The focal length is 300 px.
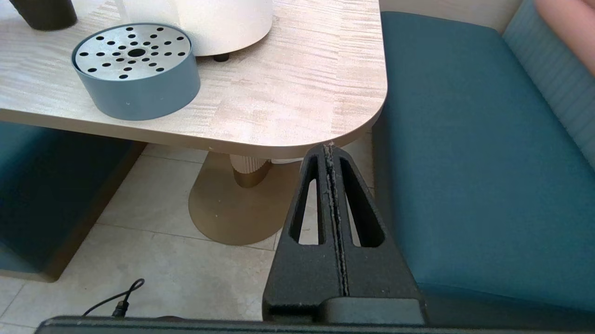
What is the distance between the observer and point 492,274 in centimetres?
55.5

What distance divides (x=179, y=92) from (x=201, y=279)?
760 millimetres

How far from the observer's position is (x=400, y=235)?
0.634 metres

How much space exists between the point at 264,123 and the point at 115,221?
3.100 feet

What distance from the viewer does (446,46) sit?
114.0 centimetres

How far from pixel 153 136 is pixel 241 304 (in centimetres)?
72.5

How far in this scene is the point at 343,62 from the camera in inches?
16.81

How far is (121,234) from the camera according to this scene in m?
1.001

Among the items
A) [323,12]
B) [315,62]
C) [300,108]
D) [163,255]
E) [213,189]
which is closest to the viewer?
[300,108]

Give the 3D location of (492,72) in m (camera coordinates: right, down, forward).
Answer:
(0.677, -0.335, 1.034)

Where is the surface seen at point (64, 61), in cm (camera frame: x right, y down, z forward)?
(-31.2, -14.2, 39.4)

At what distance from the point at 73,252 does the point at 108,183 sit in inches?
9.36

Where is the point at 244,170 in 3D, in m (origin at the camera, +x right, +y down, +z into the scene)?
(-0.198, 0.009, 1.088)

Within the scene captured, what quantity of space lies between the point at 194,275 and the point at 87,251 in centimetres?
36.3

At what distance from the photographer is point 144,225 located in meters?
1.026

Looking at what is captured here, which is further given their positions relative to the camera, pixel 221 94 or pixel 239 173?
pixel 239 173

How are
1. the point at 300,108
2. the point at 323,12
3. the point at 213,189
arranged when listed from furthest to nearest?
the point at 213,189
the point at 323,12
the point at 300,108

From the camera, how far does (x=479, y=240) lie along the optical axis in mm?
599

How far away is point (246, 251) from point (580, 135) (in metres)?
1.121

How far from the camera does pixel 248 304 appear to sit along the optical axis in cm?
89.4

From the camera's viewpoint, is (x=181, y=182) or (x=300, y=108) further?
(x=181, y=182)

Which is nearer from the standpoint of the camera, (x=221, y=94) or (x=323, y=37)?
(x=221, y=94)

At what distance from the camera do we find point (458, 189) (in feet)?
2.241
